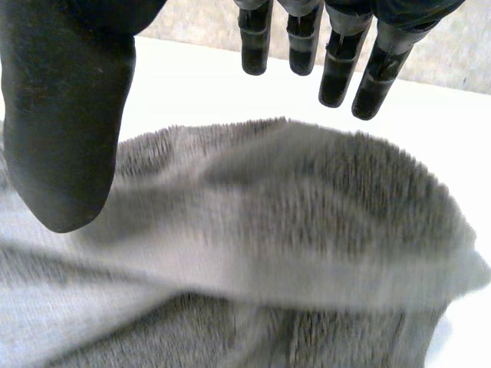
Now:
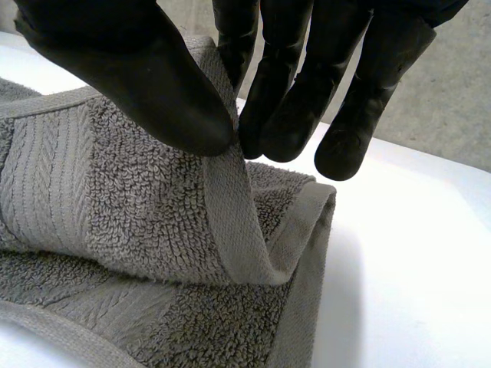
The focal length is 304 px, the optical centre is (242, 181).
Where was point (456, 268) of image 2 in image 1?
out of view
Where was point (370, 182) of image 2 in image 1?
[481, 161]
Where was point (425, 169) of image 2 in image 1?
out of view
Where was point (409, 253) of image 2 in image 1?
out of view
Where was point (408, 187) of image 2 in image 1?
out of view
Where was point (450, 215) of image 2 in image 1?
out of view
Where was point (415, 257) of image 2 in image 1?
out of view
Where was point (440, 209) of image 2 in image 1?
out of view
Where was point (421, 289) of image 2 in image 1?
out of view
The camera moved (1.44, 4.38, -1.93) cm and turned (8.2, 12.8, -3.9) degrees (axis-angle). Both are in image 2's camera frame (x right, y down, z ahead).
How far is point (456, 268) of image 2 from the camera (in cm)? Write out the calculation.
In image 1: out of view, so can't triangulate
Depth by eye ≈ 27.3 cm
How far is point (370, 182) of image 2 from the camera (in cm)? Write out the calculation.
In image 1: (481, 161)
Lens distortion: small
Corrected for the turn = (481, 161) rotated by (-8.2, -12.8, 3.9) degrees = (386, 217)
Shift in y = 217 - 182 = 35 px
Pixels from centre = 217 - 181 = 36 px
Depth = (focal length * move down - pixels from centre * move ahead) / shift = (304 * 4.38 - 36 * (-1.93)) / 35 = (1331.52 - (-69.48)) / 35 = 1401 / 35 = 40.0 cm
